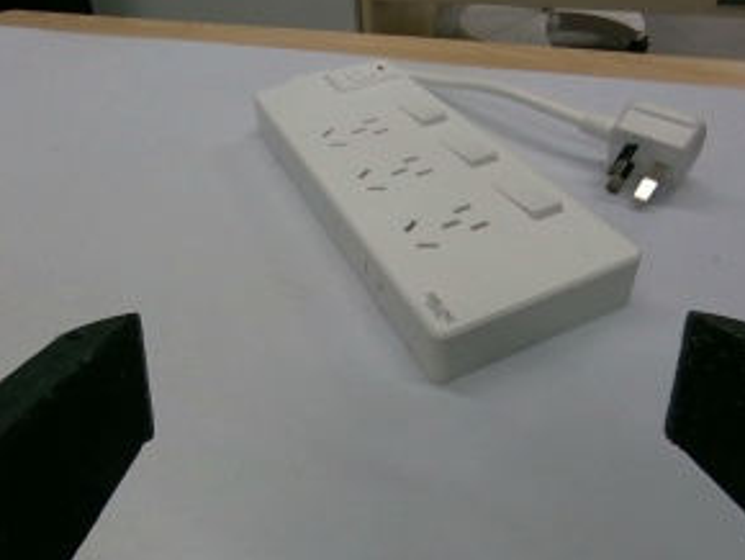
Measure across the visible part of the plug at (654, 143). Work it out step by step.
True size ≈ 4.0 cm
Edges: (636, 198), (666, 108)
Apparent size = √((666 − 636)² + (198 − 108)²) = 95 px
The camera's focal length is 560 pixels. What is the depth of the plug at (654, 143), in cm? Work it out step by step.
Depth = focal length × true size / apparent size = 560 × 4.0 / 95 = 23.6 cm
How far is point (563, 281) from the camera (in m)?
0.192
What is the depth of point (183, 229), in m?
0.274
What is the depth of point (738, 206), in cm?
25.0
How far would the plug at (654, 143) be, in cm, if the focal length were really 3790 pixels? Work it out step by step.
Depth = focal length × true size / apparent size = 3790 × 4.0 / 95 = 159.6 cm
